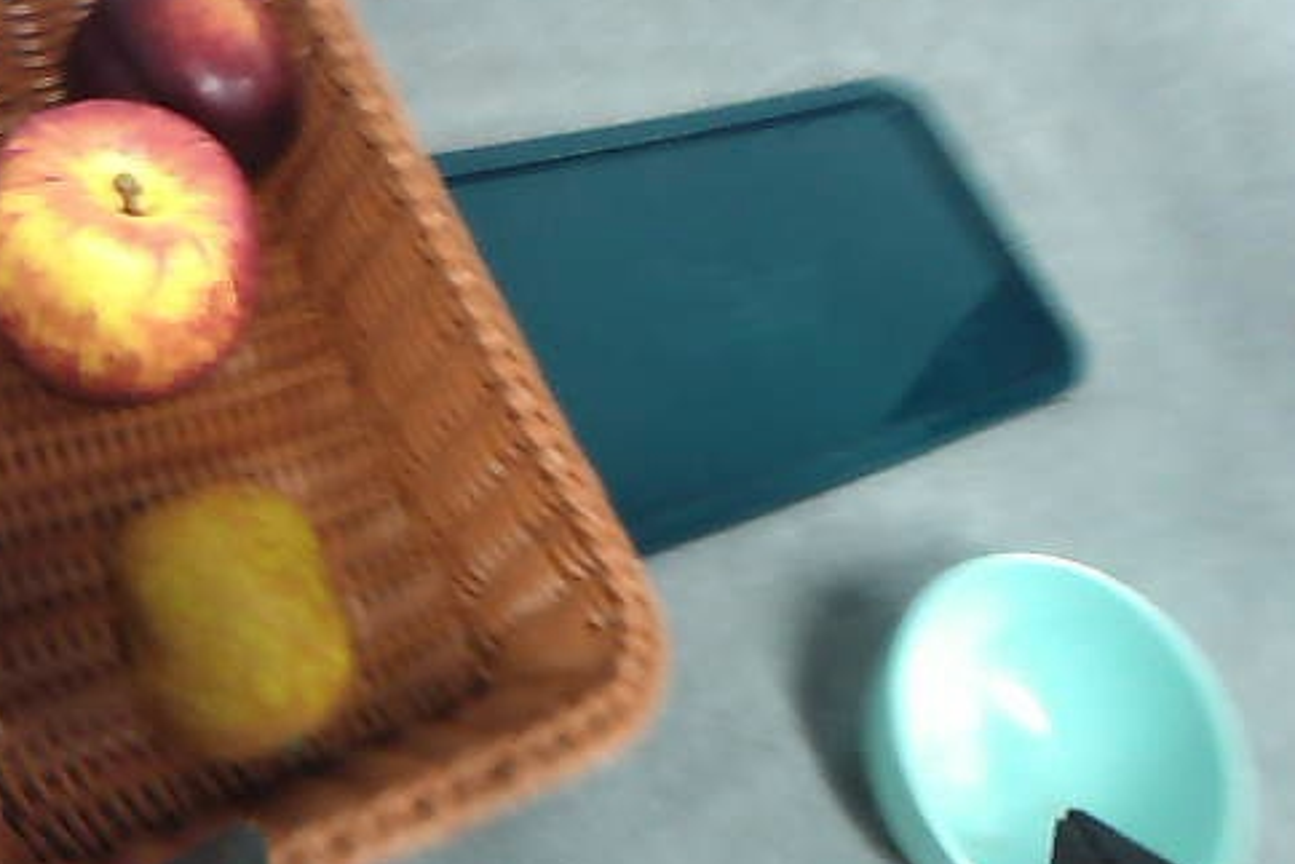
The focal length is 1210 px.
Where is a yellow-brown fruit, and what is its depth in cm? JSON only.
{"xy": [236, 616], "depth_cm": 29.2}
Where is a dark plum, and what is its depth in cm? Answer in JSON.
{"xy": [191, 46], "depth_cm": 33.5}
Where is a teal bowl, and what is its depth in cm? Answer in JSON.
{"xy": [1058, 731], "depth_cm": 42.7}
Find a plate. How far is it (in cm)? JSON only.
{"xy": [753, 292], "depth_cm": 46.0}
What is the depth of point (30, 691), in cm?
31.3
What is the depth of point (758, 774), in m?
0.39
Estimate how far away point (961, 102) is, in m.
0.55
